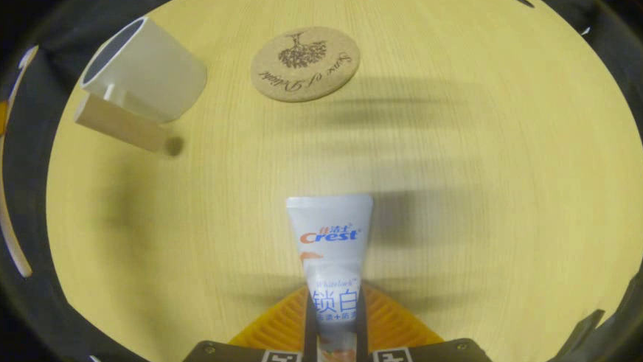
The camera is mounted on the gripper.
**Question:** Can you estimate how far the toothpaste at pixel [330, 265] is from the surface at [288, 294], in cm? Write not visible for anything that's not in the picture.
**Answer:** 4.4

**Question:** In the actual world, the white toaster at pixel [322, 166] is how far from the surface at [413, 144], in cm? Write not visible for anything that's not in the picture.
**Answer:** not visible

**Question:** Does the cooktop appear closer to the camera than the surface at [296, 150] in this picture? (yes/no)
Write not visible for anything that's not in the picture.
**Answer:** not visible

